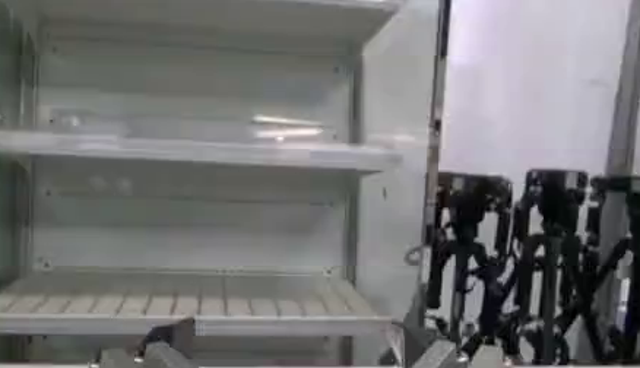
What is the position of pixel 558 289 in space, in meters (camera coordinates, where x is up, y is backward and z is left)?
(-0.281, -1.329, -0.624)

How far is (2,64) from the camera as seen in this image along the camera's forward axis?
1.08m

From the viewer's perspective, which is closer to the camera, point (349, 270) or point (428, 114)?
point (428, 114)

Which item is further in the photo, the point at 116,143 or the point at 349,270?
the point at 349,270

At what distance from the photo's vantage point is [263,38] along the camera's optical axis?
1.34 m

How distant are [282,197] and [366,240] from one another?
27.2 cm

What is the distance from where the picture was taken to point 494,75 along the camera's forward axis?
5.802 feet

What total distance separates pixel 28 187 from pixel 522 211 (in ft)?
4.23

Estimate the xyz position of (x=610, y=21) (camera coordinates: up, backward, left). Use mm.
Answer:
(575, -1874, -1022)

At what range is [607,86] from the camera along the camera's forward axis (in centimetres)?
190.0

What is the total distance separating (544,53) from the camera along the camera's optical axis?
1.82 metres

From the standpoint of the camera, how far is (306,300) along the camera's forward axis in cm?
116.9

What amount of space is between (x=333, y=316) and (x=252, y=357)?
1.299ft

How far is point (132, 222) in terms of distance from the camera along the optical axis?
1.29 meters

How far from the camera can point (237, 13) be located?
3.682 ft

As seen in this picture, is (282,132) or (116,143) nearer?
(116,143)

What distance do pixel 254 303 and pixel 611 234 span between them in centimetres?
109.1

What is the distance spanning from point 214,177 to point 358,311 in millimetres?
546

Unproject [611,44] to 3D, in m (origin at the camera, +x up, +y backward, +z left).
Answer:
(0.496, -1.886, -1.036)

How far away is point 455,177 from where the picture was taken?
1304 mm

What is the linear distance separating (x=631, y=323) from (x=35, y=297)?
1571 millimetres
